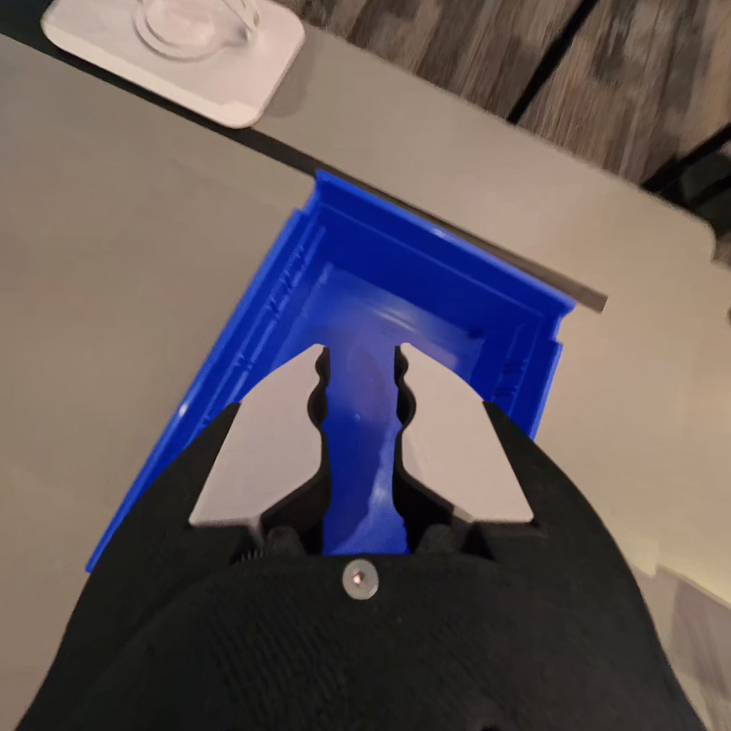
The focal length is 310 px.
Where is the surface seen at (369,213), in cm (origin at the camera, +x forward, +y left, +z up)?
(23.0, -0.3, 11.4)

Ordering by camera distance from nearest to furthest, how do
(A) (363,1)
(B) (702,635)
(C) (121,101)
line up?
(C) (121,101), (B) (702,635), (A) (363,1)

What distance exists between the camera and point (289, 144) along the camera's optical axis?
331mm

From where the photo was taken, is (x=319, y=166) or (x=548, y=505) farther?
(x=319, y=166)

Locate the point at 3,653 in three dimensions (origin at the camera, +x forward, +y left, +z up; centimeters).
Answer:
(23.0, 27.2, -21.6)

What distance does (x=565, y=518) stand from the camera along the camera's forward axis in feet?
0.207

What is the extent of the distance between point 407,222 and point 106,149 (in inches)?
12.41

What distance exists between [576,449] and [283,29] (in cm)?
56.2

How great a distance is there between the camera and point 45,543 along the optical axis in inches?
9.65

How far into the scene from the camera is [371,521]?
0.916 feet

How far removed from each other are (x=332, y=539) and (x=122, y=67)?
51.0cm

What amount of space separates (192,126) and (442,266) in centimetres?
30.2

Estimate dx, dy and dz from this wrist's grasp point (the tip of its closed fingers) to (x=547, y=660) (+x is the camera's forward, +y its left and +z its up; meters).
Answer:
(-0.104, -0.026, -0.046)

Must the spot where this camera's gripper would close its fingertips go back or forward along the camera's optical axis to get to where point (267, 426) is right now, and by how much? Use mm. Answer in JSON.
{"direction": "back", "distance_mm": 59}

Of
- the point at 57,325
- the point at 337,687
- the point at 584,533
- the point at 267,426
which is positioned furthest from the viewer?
the point at 57,325

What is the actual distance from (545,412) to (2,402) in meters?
0.498

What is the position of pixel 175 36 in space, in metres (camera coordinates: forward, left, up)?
(0.318, 0.197, 0.341)

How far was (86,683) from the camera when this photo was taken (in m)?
0.043

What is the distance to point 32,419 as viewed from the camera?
25.7 cm

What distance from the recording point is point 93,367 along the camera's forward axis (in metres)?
0.270

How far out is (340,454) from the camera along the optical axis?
285mm

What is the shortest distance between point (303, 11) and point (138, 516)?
1.878m

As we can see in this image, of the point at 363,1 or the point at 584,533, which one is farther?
the point at 363,1

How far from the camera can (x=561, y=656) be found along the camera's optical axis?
0.138 ft

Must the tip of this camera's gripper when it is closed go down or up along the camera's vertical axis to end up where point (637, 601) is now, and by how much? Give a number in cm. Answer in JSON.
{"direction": "down", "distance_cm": 4.5}

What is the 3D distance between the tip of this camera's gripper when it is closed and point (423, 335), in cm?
18.1
